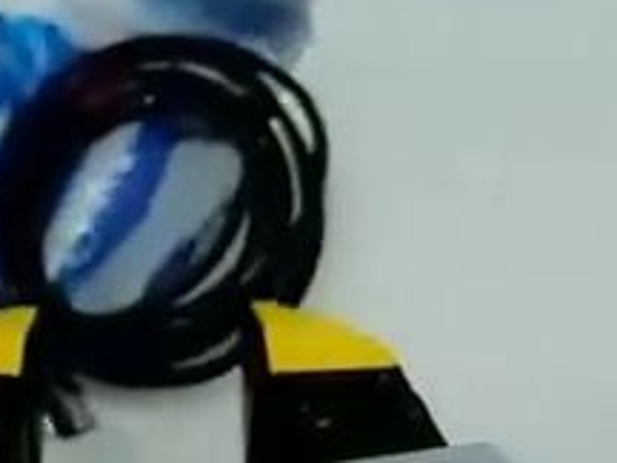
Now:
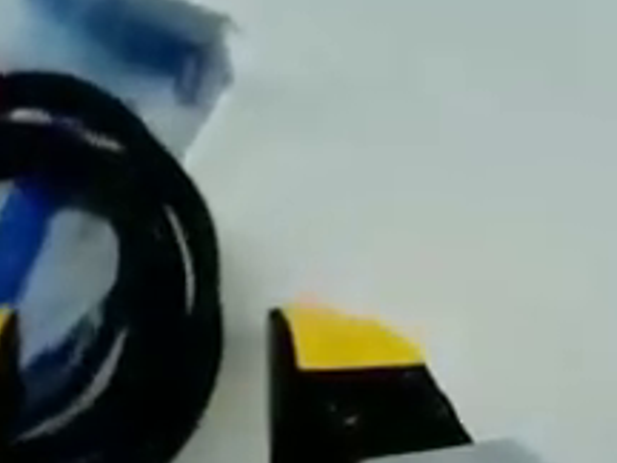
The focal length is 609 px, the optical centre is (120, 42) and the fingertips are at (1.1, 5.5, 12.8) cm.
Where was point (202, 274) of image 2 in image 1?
[309, 187]
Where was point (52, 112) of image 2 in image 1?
[185, 63]
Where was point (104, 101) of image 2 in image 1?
[229, 51]
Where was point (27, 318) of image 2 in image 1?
[151, 232]
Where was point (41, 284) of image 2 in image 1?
[170, 198]
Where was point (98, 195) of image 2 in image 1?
[223, 124]
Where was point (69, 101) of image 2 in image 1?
[198, 54]
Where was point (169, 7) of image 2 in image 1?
out of view
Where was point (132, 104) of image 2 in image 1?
[253, 51]
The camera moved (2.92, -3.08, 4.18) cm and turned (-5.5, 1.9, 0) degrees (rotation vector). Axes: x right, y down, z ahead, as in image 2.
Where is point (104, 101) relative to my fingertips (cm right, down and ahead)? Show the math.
Match in image 1: (229, 51)
Lens distortion: small
Corrected for the turn = (229, 51) rotated by (5.5, -1.9, 0) degrees = (209, -7)
Shift in y = -7 - 101 = -108 px
Pixels from centre = -7 - 42 = -49 px
Depth = (focal length * move down - pixels from centre * move ahead) / shift = (609 * (-3.08) - (-49) * 4.18) / (-108) = (-1875.72 - (-204.82)) / (-108) = -1670.9 / (-108) = 15.5 cm
Right of the camera = (x - centre x) * depth / focal length = (104 - 120) * 15.5 / 609 = -0.4 cm
Down from the camera = (y - centre y) * depth / focal length = (101 - 42) * 15.5 / 609 = 1.5 cm
Offset = (right, down, depth) - fingertips = (-0.4, 1.5, 15.5) - (1.1, 5.5, 12.8) = (-1.5, -4.0, 2.7) cm
Would closing now pinch that exact spot? no
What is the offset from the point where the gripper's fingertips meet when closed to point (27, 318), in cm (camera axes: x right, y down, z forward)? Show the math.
Match in image 1: (151, 232)
Lens distortion: too large to triangulate
Estimated depth: about 13.8 cm
Right of the camera: about -2.3 cm
Down from the camera: about 6.8 cm
Offset = (right, down, depth) - fingertips = (-2.3, 6.8, 13.8) - (1.1, 5.5, 12.8) = (-3.4, 1.3, 1.0) cm
Would closing now pinch that exact spot? maybe
